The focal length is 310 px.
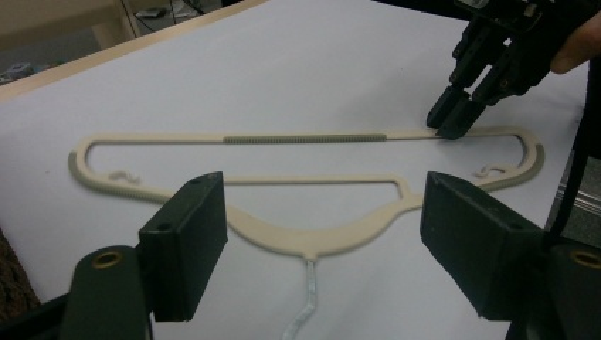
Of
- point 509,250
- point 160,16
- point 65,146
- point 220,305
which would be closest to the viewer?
point 509,250

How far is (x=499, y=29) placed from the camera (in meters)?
0.242

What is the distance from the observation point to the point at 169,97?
0.342 metres

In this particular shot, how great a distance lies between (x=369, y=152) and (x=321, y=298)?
0.140m

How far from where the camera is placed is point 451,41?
44.6cm

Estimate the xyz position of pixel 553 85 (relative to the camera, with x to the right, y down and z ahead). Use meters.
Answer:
(0.298, -0.100, 0.359)

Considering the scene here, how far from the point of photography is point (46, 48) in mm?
1733

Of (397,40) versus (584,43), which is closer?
(584,43)

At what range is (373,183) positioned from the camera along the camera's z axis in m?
0.250

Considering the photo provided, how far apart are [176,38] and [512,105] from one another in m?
0.450

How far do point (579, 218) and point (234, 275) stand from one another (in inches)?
45.91

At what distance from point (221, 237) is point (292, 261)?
0.386 ft

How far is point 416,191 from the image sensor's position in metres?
0.243

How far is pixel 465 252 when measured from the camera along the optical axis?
3.01 inches

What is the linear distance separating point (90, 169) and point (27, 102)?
6.31 inches

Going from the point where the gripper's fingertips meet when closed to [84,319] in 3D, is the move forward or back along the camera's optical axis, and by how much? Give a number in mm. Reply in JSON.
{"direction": "back", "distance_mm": 65}

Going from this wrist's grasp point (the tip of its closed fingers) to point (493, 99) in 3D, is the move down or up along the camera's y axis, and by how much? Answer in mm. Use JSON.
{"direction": "up", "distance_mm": 64}

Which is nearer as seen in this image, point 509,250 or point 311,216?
point 509,250

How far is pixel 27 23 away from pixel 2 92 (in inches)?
48.57

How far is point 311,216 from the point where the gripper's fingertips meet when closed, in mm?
116

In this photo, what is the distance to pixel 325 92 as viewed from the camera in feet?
1.135

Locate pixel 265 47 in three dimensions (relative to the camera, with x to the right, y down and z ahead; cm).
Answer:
(-4.9, -17.3, 43.1)

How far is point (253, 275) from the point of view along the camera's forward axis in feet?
0.636

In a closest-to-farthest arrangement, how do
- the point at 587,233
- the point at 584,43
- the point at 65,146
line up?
the point at 584,43
the point at 65,146
the point at 587,233

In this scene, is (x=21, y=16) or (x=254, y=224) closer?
(x=254, y=224)

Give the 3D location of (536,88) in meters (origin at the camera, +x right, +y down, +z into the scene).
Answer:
(0.275, -0.095, 0.355)

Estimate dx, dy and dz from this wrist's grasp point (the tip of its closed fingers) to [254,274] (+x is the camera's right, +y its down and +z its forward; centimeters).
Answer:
(-3.9, 5.9, 8.1)
